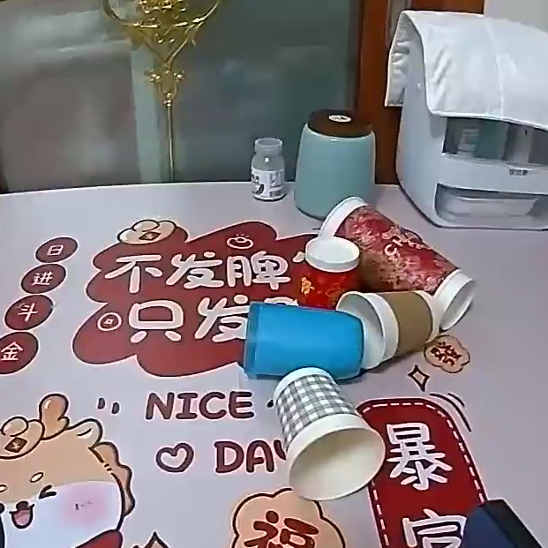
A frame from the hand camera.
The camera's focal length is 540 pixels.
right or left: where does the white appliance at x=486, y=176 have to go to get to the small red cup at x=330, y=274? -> Left.
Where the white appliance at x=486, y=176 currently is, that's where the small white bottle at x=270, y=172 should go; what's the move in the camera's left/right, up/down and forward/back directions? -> 290 mm right, 19 mm down and 98 mm back.
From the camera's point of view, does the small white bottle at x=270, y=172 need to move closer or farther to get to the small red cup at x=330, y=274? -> Closer.
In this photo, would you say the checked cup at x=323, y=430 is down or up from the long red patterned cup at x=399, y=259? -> Down.
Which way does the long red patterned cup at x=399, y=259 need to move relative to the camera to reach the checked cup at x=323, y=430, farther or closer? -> Closer.
